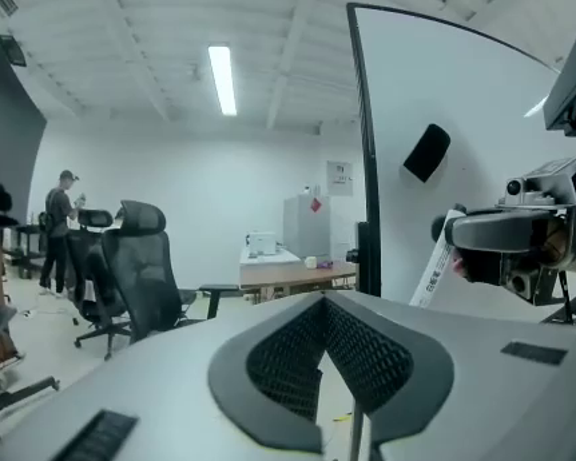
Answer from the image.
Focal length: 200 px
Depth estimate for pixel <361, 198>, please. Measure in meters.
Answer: 3.43
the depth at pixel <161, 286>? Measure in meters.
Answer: 1.10
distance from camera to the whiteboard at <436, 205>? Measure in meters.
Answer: 0.31
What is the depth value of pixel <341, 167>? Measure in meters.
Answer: 3.37
